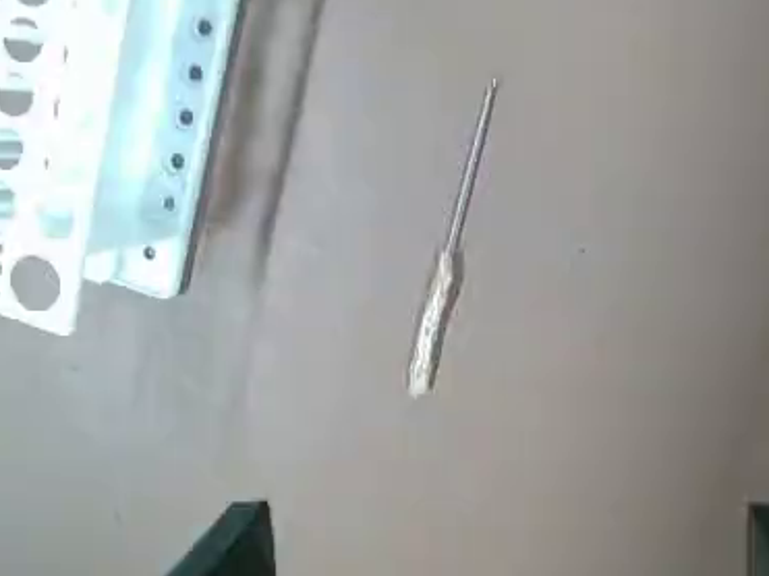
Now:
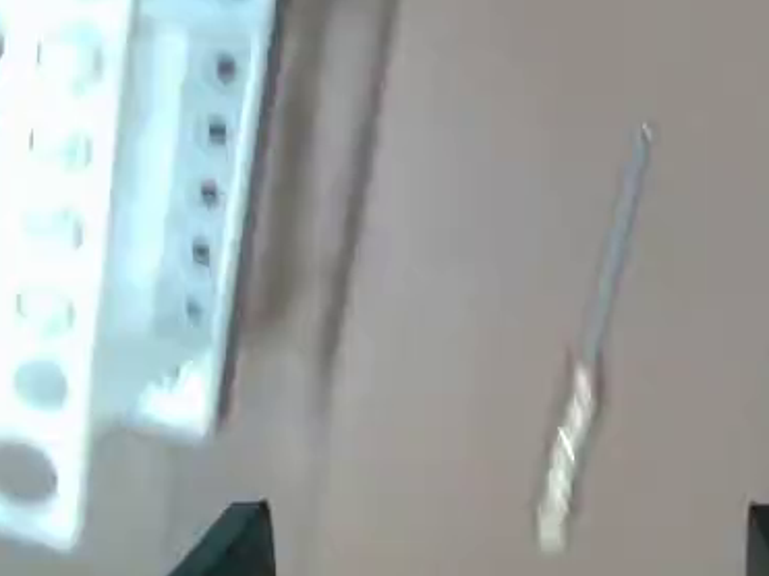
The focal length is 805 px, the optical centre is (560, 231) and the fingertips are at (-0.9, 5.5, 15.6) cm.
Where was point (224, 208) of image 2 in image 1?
[196, 130]
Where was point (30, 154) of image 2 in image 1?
[62, 65]
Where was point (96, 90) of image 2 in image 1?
[109, 26]
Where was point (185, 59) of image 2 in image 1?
[176, 19]
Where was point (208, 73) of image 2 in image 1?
[192, 30]
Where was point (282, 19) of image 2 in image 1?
out of view
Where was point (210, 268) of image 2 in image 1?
[182, 173]
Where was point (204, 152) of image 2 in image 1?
[185, 87]
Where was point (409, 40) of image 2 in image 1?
[333, 18]
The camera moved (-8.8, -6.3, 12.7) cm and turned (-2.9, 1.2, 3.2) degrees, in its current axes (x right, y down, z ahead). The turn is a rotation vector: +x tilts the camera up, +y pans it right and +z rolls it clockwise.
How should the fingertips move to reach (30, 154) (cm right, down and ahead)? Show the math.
Match in image 1: (62, 65)
Lens distortion: small
Without the rotation = (62, 65) rotated by (2.9, -1.2, -3.2) degrees = (23, 49)
Disparity in y = 49 - 154 = -105 px
Pixels from centre = 49 - 231 = -182 px
Depth = (focal length * move down - pixels from centre * move ahead) / disparity = (805 * (-6.3) - (-182) * 12.7) / (-105) = (-5071.5 - (-2311.4)) / (-105) = -2760.1 / (-105) = 26.3 cm
Right of the camera: about -17.5 cm
Down from the camera: about -2.5 cm
Offset = (right, down, depth) - fingertips = (-17.5, -2.5, 26.3) - (-0.9, 5.5, 15.6) = (-16.6, -8.0, 10.7) cm
Between the fingers? no
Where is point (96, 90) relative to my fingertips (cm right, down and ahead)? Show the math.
Match in image 1: (109, 26)
Lens distortion: small
Without the rotation = (109, 26) rotated by (2.9, -1.2, -3.2) degrees = (68, 6)
Disparity in y = 6 - 90 = -84 px
Pixels from centre = 6 - 231 = -225 px
Depth = (focal length * move down - pixels from centre * move ahead) / disparity = (805 * (-6.3) - (-225) * 12.7) / (-84) = (-5071.5 - (-2857.5)) / (-84) = -2214 / (-84) = 26.4 cm
Right of the camera: about -15.4 cm
Down from the camera: about -4.7 cm
Offset = (right, down, depth) - fingertips = (-15.4, -4.7, 26.4) - (-0.9, 5.5, 15.6) = (-14.5, -10.2, 10.8) cm
Between the fingers? no
